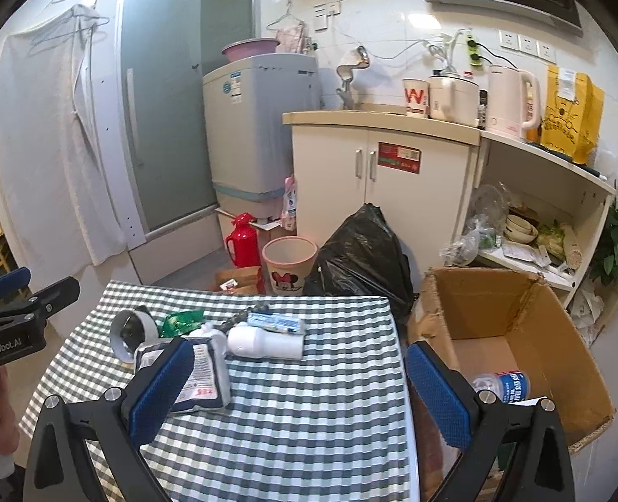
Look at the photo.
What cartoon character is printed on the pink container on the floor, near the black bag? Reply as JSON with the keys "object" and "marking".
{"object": "pink container", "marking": "Minnie Mouse"}
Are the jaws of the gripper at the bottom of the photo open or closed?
Wide open
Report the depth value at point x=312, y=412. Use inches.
9.8 inches
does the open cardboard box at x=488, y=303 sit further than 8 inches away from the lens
yes
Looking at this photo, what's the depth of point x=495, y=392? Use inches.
9.0 inches
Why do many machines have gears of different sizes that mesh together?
Meshing gears of different sizes lets a machine trade turning speed for turning force, or the other way round.
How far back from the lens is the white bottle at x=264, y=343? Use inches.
12.1 inches
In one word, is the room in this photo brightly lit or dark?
Bright
